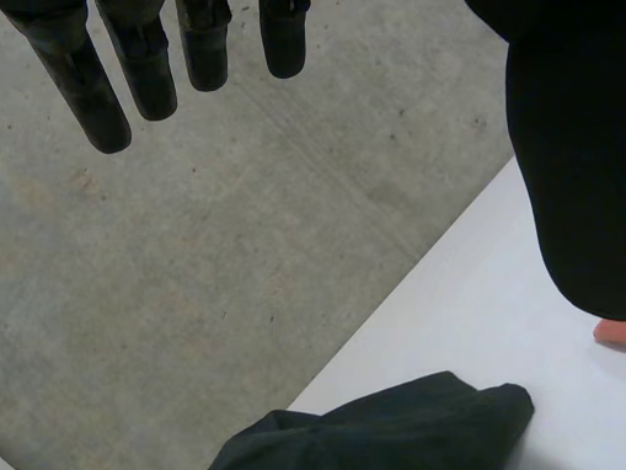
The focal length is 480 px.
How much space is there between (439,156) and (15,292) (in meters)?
0.610

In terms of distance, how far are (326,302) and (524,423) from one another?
41.0 centimetres

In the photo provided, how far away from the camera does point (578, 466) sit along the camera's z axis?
0.776 feet

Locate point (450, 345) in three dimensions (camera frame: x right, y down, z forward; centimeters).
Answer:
(12.2, 9.8, 42.9)

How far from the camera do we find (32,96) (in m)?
0.618

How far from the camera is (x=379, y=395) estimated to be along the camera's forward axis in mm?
375

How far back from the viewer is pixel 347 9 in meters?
0.707

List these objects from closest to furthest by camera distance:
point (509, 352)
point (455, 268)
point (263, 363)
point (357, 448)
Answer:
point (357, 448) < point (509, 352) < point (455, 268) < point (263, 363)

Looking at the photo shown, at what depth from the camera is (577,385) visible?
278mm

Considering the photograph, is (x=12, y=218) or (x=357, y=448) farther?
(x=12, y=218)

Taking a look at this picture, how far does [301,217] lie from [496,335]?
35.2 cm

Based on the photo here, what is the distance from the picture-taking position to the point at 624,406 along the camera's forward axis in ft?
0.800

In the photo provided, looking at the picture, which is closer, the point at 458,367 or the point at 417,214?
the point at 458,367

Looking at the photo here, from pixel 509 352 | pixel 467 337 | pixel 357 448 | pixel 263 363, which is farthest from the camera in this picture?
pixel 263 363

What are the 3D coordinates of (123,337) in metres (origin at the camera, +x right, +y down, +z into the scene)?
(-0.250, 0.136, 0.623)

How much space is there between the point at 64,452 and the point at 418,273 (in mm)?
523

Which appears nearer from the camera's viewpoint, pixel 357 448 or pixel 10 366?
pixel 357 448

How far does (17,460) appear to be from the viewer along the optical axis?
1.937ft

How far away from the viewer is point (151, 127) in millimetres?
645

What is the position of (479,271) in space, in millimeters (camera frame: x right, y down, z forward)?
(172, 38, 505)

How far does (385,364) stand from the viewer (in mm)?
507

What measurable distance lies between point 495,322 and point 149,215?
17.70 inches

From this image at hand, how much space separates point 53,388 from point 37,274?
0.148 m
